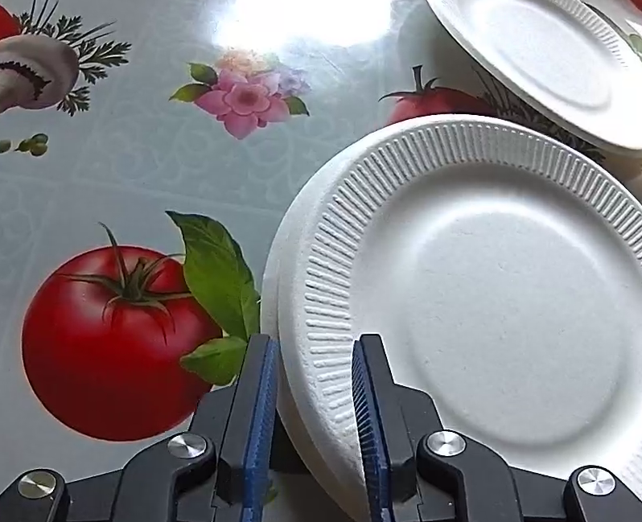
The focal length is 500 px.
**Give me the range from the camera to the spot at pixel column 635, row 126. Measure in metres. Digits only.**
0.246

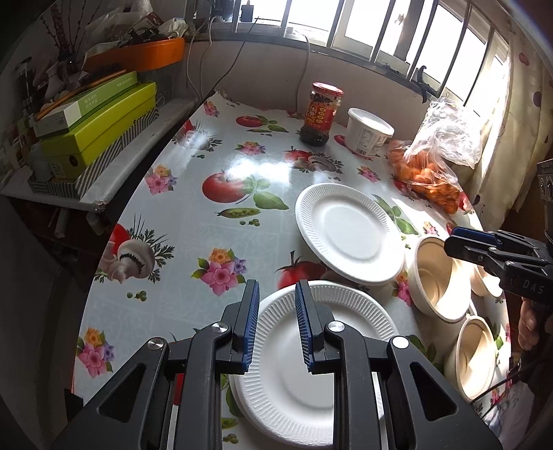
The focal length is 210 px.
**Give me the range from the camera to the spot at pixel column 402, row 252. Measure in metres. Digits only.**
0.277

